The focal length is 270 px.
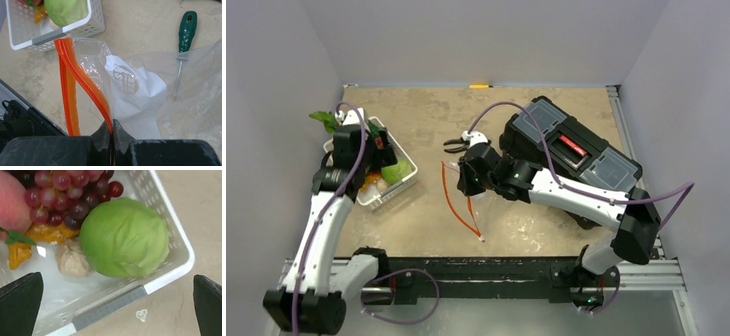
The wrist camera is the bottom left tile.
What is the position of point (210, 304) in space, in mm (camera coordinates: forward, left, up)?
(115, -43, -23)

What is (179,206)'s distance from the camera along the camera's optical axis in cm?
36.3

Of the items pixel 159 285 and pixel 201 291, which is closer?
pixel 201 291

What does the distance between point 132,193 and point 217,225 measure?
129mm

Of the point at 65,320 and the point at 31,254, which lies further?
the point at 31,254

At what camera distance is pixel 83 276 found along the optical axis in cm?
34.8

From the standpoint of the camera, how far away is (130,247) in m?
0.259

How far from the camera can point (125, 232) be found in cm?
25.8

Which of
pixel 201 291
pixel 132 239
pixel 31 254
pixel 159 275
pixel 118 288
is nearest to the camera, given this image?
pixel 201 291

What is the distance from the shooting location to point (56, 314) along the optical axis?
34.0 centimetres

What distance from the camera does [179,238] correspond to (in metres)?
0.282

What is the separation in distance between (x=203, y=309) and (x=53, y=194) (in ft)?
0.607

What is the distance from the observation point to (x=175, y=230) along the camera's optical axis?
283 mm

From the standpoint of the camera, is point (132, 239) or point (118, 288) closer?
point (132, 239)

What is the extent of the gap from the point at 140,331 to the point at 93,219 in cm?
17.4

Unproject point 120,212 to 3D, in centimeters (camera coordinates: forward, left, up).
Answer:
(26.6, -1.0, 4.1)

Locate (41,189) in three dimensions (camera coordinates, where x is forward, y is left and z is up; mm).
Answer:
(261, 68, 62)

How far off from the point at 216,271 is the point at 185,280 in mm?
47

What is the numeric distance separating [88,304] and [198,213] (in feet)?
0.638

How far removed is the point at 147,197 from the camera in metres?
0.314

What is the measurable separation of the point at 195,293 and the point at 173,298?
0.229m

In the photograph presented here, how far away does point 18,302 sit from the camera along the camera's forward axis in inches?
4.74

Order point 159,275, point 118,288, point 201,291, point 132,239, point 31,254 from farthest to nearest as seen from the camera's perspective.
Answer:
point 31,254
point 118,288
point 159,275
point 132,239
point 201,291
